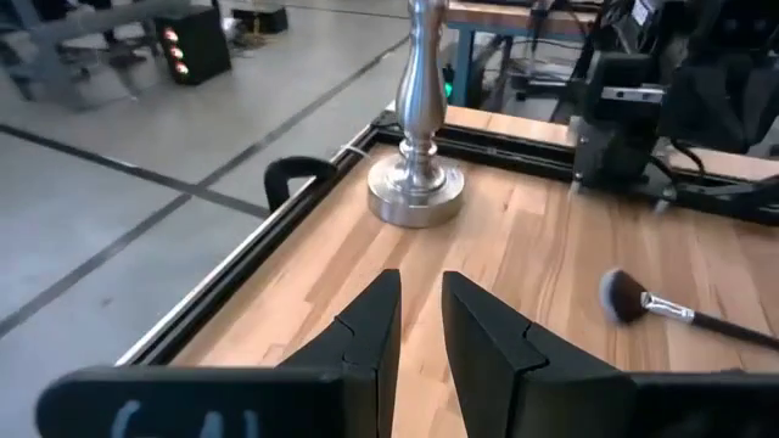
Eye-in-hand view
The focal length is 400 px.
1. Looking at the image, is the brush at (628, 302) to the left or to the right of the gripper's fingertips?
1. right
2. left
1
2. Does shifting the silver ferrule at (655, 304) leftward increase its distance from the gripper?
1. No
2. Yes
1
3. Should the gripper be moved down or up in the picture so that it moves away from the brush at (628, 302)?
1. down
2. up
2
